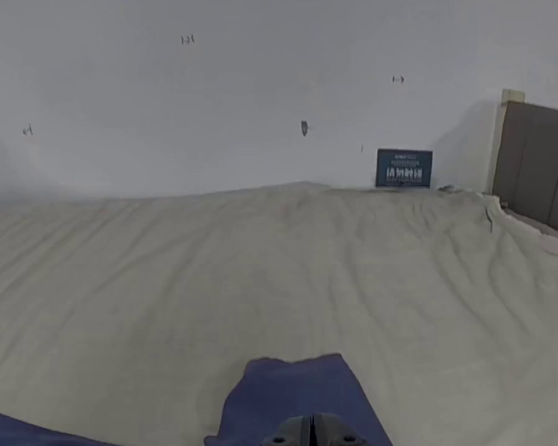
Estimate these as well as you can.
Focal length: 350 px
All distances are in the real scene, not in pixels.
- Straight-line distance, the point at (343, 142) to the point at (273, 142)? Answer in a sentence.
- The distance of the point at (343, 142) from the point at (273, 142) is about 20.9 cm.
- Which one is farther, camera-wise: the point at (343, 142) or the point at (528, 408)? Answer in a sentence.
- Of the point at (343, 142) and the point at (528, 408), the more remote from the camera is the point at (343, 142).
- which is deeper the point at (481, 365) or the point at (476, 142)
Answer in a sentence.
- Of the point at (481, 365) and the point at (476, 142), the one with the larger depth is the point at (476, 142).
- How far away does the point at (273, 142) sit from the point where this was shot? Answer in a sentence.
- The distance from the camera to the point at (273, 142) is 105.3 cm.
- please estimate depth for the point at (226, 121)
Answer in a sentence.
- By my estimate, the point at (226, 121) is 103.8 cm from the camera.
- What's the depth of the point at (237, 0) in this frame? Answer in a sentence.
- By my estimate, the point at (237, 0) is 89.8 cm from the camera.
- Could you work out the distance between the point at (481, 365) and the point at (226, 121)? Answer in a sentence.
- The distance from the point at (481, 365) to the point at (226, 121) is 92.3 cm.
